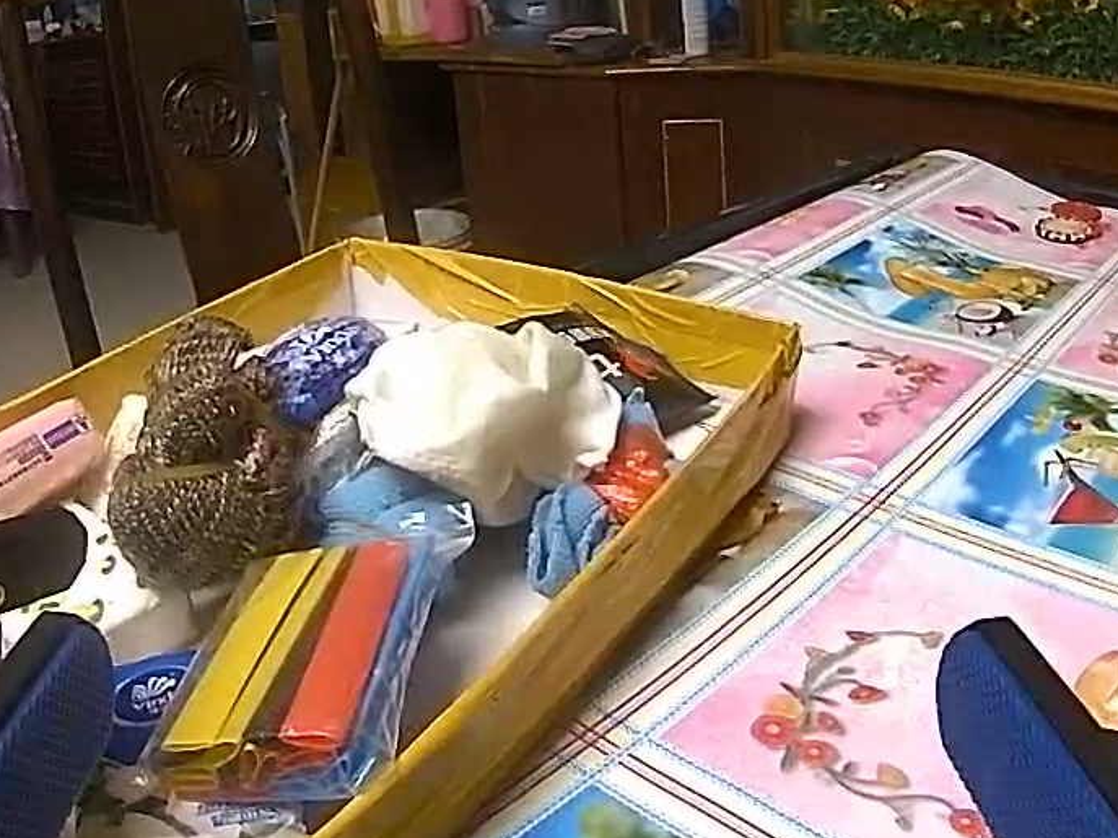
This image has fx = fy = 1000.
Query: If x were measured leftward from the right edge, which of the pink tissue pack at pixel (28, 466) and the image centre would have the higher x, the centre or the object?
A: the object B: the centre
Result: A
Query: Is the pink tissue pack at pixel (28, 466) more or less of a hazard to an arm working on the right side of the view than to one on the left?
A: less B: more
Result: A
